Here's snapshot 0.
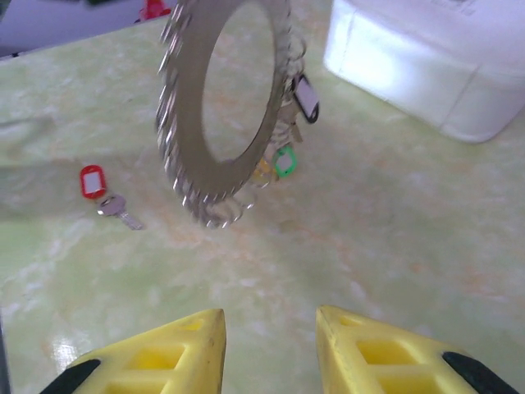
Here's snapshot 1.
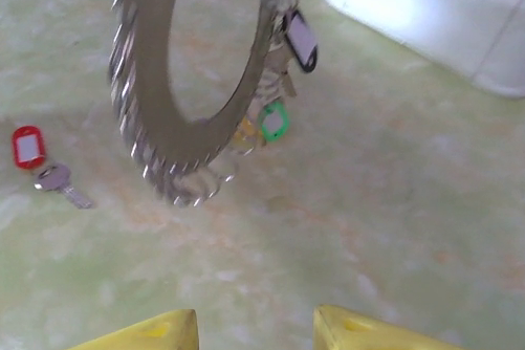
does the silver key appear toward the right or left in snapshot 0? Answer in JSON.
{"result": "left"}
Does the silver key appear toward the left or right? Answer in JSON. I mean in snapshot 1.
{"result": "left"}
